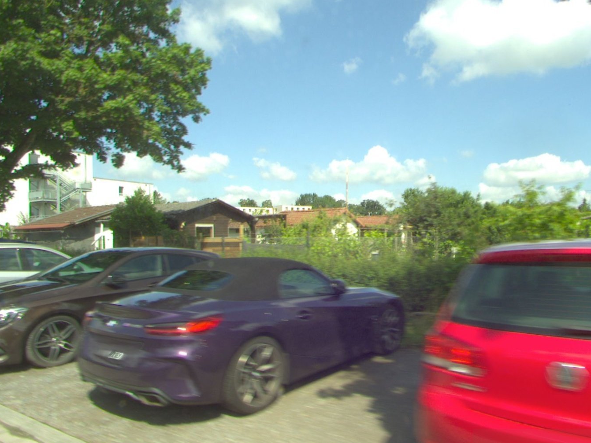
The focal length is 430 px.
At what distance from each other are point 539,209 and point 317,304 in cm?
884

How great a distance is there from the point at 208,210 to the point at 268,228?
21.9ft

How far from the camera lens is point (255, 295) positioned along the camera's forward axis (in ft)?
13.8

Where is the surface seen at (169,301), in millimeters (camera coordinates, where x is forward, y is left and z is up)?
(3864, 1077, -667)

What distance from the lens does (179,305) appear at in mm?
3883

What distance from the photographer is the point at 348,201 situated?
23545mm

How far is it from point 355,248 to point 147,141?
8.74 m

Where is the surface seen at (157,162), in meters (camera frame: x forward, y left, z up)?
(11.63, 3.49, 1.44)

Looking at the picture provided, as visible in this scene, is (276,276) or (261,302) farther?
(276,276)

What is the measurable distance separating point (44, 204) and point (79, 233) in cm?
3785

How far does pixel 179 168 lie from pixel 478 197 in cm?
3173

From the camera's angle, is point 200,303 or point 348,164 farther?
point 348,164

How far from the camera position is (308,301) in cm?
448

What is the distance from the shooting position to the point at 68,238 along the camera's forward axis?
21.4 metres

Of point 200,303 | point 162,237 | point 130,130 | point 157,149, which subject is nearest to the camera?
point 200,303

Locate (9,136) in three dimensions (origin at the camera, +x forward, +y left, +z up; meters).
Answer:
(11.59, 6.98, 2.00)

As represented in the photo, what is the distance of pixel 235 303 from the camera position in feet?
13.0

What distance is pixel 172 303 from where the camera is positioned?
388 centimetres

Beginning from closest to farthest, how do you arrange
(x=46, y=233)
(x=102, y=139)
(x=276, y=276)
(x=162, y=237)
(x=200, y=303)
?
(x=200, y=303) → (x=276, y=276) → (x=102, y=139) → (x=162, y=237) → (x=46, y=233)

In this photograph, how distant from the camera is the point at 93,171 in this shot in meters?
58.9

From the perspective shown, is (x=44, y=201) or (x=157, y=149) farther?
(x=44, y=201)

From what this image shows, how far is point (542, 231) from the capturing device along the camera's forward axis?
33.4 ft

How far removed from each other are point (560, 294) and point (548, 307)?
7.6 inches
